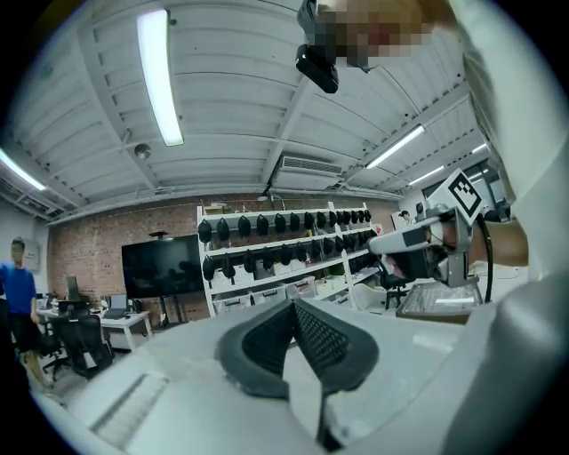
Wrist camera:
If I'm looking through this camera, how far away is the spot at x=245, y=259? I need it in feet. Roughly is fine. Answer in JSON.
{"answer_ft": 5}

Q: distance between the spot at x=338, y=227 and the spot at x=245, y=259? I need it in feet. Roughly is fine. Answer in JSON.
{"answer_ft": 5}

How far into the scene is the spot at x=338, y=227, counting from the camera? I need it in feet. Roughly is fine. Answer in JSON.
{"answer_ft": 7}

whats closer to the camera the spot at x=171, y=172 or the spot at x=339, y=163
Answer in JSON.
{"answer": "spot at x=171, y=172"}

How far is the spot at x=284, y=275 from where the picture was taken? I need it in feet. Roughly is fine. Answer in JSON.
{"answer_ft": 5}

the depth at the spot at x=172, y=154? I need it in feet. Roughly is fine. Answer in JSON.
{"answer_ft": 4}

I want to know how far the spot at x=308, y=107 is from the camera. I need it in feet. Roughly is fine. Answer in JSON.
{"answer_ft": 4}

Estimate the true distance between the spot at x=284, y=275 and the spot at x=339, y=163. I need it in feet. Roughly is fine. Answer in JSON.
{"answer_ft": 8}

